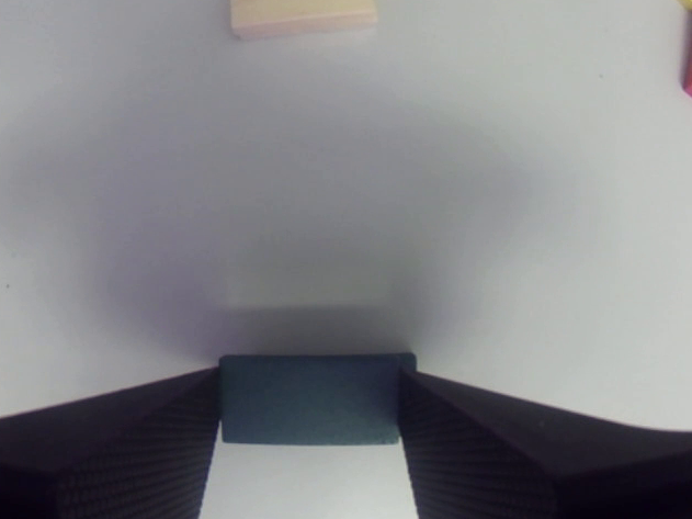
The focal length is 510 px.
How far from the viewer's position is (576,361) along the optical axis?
0.13 metres

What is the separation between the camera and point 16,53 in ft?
0.43

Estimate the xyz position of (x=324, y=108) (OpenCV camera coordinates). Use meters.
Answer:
(-0.006, -0.041, 0.133)

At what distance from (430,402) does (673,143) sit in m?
0.12

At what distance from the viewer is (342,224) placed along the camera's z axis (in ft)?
0.43

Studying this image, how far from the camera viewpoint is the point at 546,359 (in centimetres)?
13.0

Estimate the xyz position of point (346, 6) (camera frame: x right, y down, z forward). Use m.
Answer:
(0.001, -0.069, 0.126)

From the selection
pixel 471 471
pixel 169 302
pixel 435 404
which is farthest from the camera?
pixel 169 302

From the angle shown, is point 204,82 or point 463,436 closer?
point 463,436

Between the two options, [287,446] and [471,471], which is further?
[287,446]

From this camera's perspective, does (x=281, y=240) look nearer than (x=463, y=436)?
No

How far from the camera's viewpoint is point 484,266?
0.431 ft

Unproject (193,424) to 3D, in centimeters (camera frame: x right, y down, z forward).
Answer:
(-3.6, 4.0, 11.3)

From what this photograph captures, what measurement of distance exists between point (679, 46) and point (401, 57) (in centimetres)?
10.5

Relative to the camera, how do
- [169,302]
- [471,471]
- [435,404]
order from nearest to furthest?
[471,471] < [435,404] < [169,302]

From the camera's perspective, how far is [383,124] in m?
0.13

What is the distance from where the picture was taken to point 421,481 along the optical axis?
115 mm

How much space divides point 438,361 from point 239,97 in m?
0.09

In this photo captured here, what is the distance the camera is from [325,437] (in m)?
0.14

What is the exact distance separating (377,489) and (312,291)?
0.06 meters

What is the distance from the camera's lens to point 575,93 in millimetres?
135

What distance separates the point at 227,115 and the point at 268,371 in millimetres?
73

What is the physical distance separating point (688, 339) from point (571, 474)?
0.12 metres
